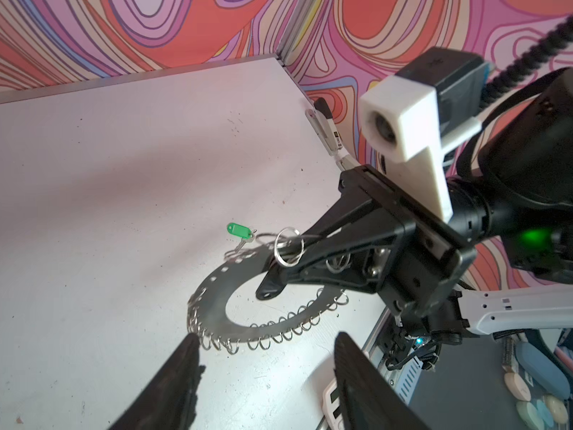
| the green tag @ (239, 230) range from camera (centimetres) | 47.1 |
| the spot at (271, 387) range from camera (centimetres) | 39.2 |
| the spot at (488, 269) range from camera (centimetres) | 72.0 |
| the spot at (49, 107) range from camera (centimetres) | 38.7 |
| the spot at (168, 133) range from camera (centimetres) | 48.0 |
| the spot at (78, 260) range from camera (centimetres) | 32.8 |
